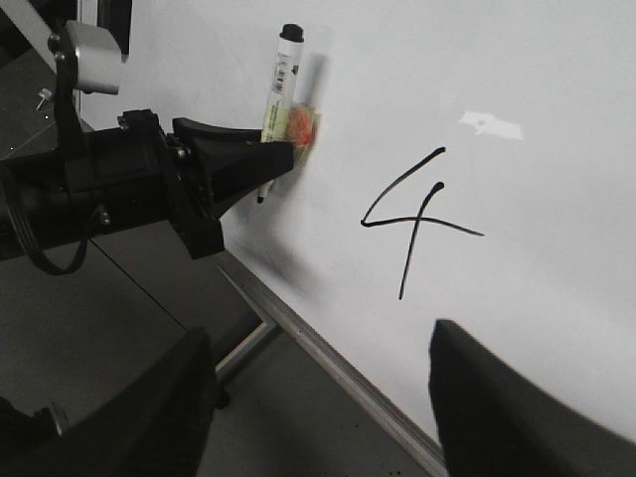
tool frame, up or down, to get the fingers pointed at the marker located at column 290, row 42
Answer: up
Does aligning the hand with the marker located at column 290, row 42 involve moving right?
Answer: no
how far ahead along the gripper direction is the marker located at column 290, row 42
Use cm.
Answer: 22.5 cm
